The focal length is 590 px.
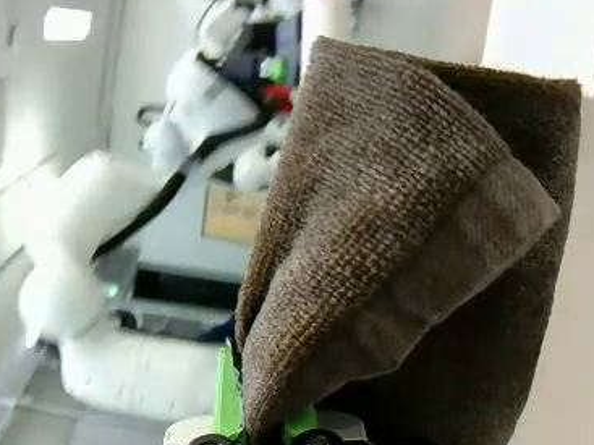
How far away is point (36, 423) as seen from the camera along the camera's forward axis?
3669 mm

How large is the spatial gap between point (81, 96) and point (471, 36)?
4.400 meters

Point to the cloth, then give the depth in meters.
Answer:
[420,272], 0.109 meters

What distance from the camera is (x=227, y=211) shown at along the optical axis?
3.236 metres

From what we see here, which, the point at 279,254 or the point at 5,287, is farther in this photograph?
the point at 5,287

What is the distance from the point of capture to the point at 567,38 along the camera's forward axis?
1.516 ft

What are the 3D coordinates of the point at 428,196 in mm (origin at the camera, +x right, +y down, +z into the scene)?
(24, -5, 105)

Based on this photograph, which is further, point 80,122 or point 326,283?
point 80,122

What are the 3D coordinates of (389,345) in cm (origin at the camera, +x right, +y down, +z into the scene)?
(1.8, 2.4, 11.3)

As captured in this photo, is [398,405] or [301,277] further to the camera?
[398,405]

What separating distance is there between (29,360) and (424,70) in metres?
4.642

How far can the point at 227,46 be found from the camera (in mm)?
815

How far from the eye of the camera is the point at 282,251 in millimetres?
124

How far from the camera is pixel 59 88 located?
13.339 feet

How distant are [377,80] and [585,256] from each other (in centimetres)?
42.6

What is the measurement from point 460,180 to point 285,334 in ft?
0.142

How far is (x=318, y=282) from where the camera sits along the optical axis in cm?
11.1

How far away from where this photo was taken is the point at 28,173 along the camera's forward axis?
371.9cm
